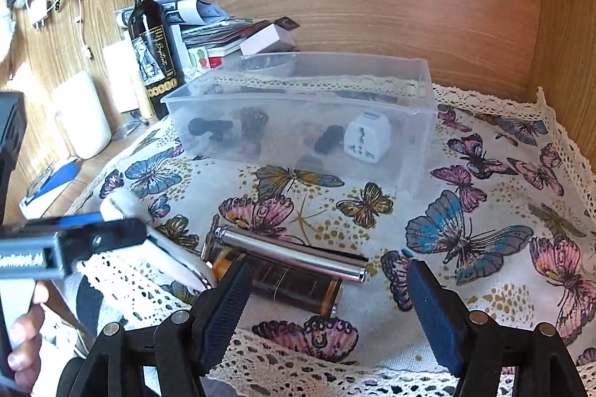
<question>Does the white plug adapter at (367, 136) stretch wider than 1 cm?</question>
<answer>Yes</answer>
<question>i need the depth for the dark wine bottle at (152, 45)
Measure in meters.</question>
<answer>I'd estimate 0.273 m.</answer>
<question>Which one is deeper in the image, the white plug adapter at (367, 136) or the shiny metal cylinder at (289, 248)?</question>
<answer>Probably the white plug adapter.</answer>
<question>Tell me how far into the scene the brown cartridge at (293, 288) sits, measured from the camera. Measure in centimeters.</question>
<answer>Maybe 13.6 cm.</answer>
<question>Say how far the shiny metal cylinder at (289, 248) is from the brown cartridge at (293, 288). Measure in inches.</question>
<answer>It comes to 1.1 in.</answer>
